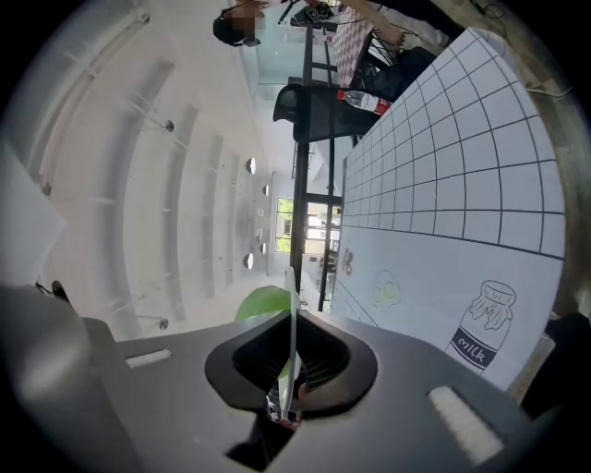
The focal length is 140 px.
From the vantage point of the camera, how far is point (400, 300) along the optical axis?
296mm

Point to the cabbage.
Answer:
(260,302)

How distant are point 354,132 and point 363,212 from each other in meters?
0.449

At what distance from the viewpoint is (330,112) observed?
2.017 feet

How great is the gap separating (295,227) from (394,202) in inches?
22.93

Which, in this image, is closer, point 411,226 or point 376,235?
point 411,226

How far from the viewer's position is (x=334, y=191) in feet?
2.882

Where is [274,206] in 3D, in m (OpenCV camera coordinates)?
(-1.007, -1.556, 6.319)

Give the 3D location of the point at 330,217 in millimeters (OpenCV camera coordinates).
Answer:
(217, -144, 877)

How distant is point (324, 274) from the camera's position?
35.33 inches

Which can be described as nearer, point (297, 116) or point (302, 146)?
point (297, 116)

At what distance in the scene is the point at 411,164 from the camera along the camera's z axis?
0.270 meters

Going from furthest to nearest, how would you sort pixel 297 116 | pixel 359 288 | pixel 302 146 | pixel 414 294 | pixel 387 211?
pixel 302 146
pixel 297 116
pixel 359 288
pixel 387 211
pixel 414 294

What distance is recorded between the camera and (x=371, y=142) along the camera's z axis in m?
0.439

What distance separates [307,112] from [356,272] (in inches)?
35.70

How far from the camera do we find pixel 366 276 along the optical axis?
47.7 cm

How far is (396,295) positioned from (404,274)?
6.4 centimetres

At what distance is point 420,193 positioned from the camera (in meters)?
0.252
